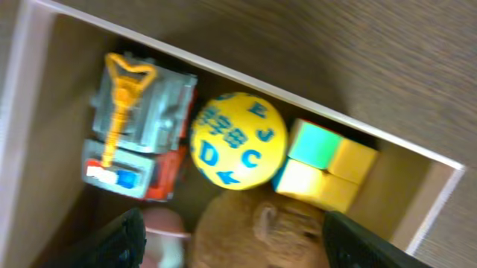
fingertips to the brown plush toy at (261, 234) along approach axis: 3.2 centimeters.
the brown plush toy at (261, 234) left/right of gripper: Right.
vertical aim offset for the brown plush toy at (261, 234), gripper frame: Down 4.2 centimeters.
